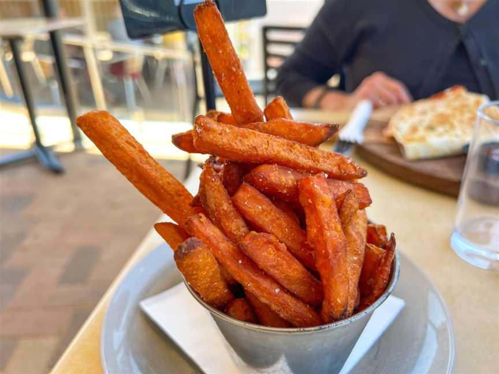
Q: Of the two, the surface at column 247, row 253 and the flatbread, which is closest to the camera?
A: surface at column 247, row 253
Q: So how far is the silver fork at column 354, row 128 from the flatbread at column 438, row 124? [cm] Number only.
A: 10.3
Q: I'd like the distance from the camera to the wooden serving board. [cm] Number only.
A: 69.4
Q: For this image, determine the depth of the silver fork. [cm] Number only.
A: 76.5
